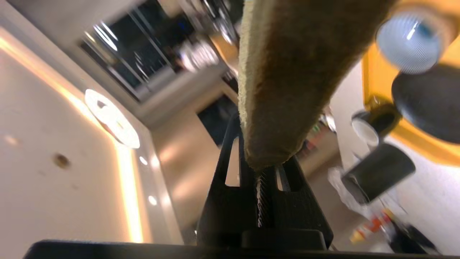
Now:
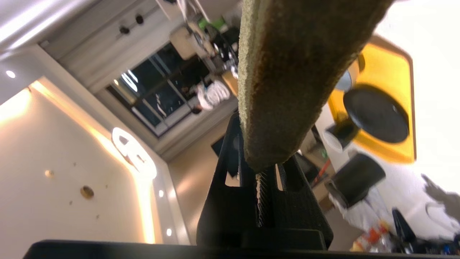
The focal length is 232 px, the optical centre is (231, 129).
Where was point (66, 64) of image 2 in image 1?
[25, 11]
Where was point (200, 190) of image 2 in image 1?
[185, 159]
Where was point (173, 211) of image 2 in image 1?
[157, 180]
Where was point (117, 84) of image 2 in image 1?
[93, 41]
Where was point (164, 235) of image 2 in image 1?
[148, 205]
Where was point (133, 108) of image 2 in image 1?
[109, 67]
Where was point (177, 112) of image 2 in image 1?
[159, 74]
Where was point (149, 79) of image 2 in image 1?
[129, 36]
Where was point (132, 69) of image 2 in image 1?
[110, 25]
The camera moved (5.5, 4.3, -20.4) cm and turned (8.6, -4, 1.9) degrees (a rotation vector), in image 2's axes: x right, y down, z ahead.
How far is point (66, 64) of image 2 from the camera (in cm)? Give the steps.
In image 1: (25, 11)
Lens distortion: small
Without the rotation = (25, 11) rotated by (-8.6, 4, -1.9) degrees = (60, 63)
Shift in x = 60 - 66 = -6 px, too small to triangulate
Estimated depth ≈ 400.6 cm
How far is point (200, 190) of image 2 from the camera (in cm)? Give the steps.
In image 1: (185, 159)
Lens distortion: small
Without the rotation = (185, 159) rotated by (-8.6, 4, -1.9) degrees = (202, 196)
Shift in y = 196 - 190 = 6 px, too small to triangulate
Estimated depth ≈ 420.8 cm
